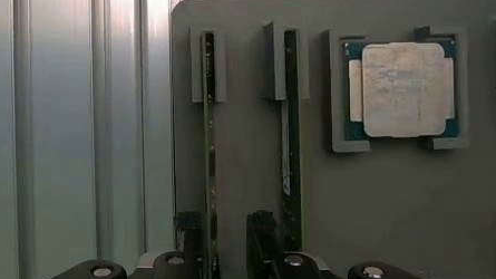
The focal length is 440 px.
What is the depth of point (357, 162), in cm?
21.3
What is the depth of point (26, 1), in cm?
22.5
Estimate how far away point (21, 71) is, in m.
0.223
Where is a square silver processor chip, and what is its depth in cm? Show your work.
Position in the image: (408, 77)
Edge pixels: (407, 42), (407, 136)
Apparent size = 136 − 42 = 94 px
Physical size ≈ 4.3 cm
Distance from the camera = focal length × physical size / apparent size = 440 × 4.3 / 94 = 20.1 cm
